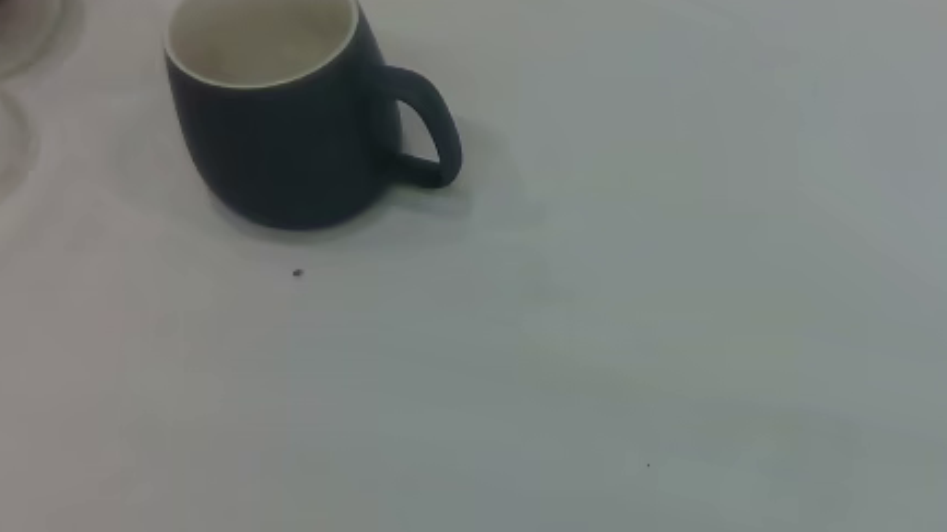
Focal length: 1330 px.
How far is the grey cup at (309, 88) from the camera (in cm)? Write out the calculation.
Real size ≈ 9.2 cm
Opposite edges: (182, 134), (386, 61)
Size in the image = √((386 − 182)² + (134 − 61)²) = 217 px
Distance from the camera = focal length × real size / size in the image = 1330 × 9.2 / 217 = 56.4 cm
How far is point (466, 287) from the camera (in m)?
0.592
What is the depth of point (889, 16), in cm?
68.3
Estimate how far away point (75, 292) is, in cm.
59.2
